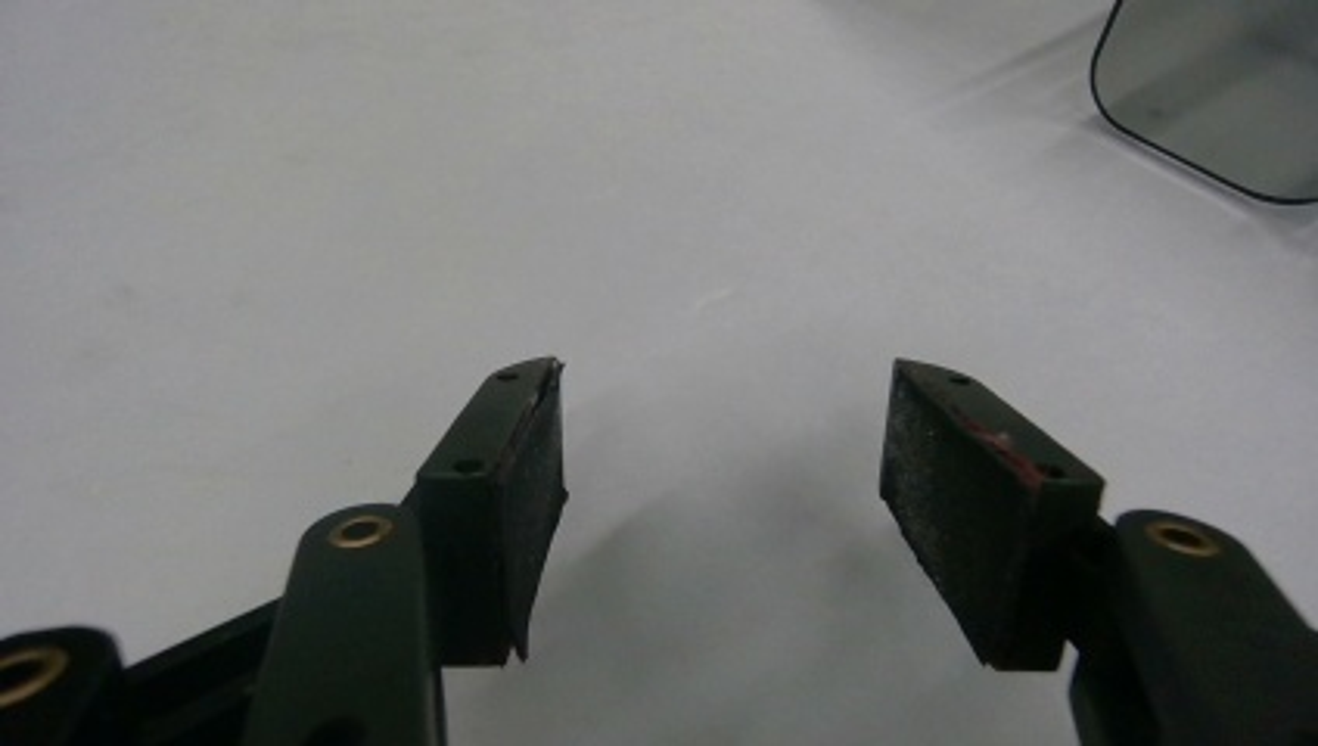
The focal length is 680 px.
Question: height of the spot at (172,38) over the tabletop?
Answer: approx. 0.0 centimetres

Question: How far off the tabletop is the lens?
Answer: approx. 10.9 centimetres

